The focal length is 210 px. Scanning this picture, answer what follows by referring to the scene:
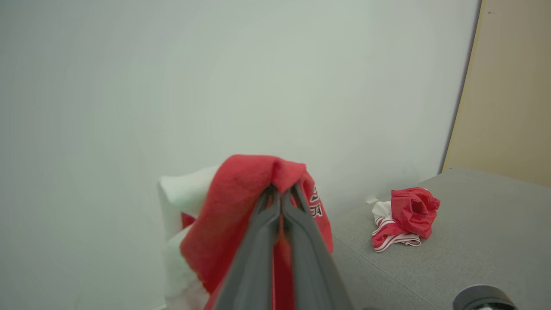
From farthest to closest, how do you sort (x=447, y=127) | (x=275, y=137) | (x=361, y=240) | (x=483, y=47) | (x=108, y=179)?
(x=447, y=127), (x=483, y=47), (x=275, y=137), (x=361, y=240), (x=108, y=179)

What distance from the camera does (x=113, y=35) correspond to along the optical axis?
15.45 inches

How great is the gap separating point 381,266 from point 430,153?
3.758 ft

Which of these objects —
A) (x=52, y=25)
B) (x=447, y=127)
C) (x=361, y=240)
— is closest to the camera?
(x=52, y=25)

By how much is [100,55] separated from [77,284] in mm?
515

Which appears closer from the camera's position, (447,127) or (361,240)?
(361,240)

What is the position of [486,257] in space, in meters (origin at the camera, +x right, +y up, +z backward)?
(0.467, -0.238, -0.435)

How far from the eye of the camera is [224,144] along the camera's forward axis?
0.574 meters

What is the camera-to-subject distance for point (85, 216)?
44.1 cm

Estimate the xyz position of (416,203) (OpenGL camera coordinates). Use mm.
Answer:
(338, -129, -492)

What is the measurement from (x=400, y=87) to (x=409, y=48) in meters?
0.171

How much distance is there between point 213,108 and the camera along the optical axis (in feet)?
1.752

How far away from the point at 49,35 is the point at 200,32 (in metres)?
0.270

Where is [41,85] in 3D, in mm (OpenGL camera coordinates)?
(-419, 116, -356)

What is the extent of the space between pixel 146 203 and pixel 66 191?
15.4cm

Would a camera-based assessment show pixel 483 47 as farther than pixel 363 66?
Yes

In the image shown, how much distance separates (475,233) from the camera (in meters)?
0.509

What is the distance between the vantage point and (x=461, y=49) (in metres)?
1.173

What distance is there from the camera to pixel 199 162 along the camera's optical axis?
0.550m

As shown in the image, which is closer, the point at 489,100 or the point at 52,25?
the point at 52,25

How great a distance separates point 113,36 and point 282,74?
39.9 centimetres

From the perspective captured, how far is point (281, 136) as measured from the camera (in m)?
0.668

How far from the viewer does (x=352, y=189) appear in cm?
95.4
